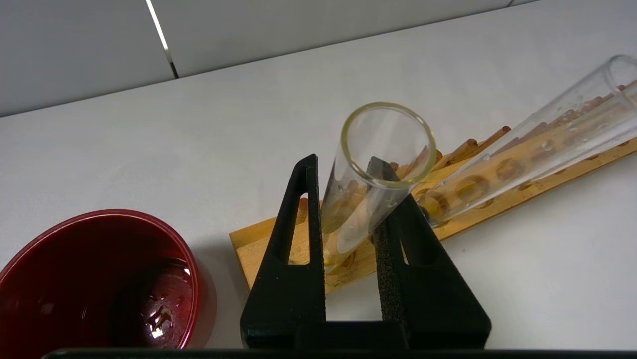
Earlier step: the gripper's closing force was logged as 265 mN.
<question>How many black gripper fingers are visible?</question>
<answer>There are two black gripper fingers.</answer>
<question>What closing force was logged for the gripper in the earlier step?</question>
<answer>265 mN</answer>
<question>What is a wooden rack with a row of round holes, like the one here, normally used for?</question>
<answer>Holding test tubes upright</answer>
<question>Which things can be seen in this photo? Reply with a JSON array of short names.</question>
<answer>["red container", "clear tubes", "wooden rack", "black gripper fingers", "white tabletop"]</answer>
<question>More than 6 inches between the camera and the glossy red cup @ (95, 284)?</question>
<answer>Yes.</answer>
